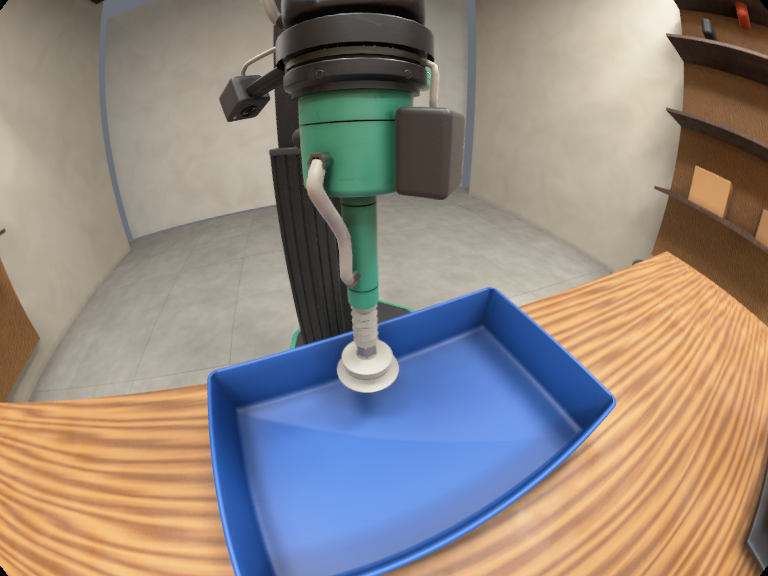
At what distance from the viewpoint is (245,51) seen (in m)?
2.26

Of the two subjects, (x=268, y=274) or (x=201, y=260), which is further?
(x=201, y=260)

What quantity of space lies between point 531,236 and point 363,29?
287.5 cm

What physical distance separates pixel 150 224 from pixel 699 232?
5.57 m

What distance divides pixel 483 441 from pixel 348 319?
77.8 centimetres

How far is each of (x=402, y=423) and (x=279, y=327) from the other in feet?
4.45

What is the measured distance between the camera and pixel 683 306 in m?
0.33

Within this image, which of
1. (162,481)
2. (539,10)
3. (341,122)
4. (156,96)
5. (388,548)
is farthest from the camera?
(156,96)

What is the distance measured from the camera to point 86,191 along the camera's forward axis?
5.148ft

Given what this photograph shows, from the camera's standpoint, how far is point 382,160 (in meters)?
0.10

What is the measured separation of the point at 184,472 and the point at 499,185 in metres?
3.66

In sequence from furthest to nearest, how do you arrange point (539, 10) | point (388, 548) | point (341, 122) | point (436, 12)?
point (436, 12) → point (539, 10) → point (388, 548) → point (341, 122)

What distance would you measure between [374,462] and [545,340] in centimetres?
16.5

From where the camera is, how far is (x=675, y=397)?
0.615ft

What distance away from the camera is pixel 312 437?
190mm

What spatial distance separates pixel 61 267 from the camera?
124.5 centimetres

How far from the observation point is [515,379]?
229 mm

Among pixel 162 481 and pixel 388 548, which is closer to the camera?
pixel 388 548

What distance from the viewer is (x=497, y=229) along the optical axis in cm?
262.9

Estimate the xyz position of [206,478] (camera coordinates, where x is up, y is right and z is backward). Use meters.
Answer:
(-0.149, -0.139, -0.157)

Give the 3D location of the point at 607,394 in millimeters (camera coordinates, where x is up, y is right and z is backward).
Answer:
(-78, 164, -154)

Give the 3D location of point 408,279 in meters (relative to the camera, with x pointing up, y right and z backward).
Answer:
(0.055, 0.157, -1.830)
